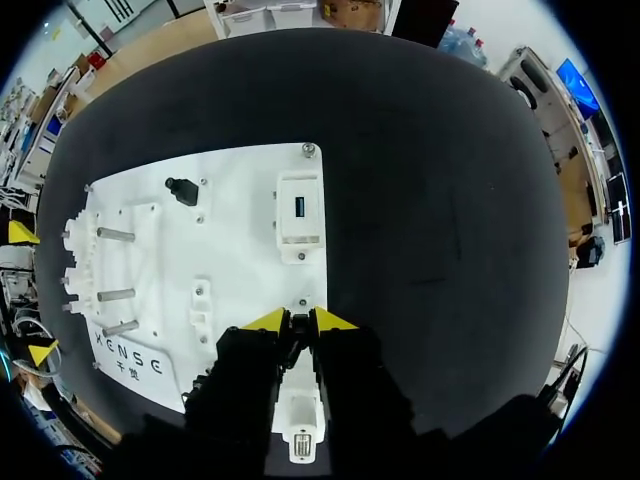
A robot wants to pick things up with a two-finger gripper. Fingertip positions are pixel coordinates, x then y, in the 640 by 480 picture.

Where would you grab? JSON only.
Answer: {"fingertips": [[169, 207], [223, 186]]}

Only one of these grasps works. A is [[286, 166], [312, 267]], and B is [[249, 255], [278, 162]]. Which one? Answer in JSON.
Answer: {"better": "A", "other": "slips"}

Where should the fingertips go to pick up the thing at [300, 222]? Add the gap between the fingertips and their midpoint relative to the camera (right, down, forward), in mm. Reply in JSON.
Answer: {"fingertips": [[263, 219], [339, 217]], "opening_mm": 50, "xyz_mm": [-5, -10, 138]}

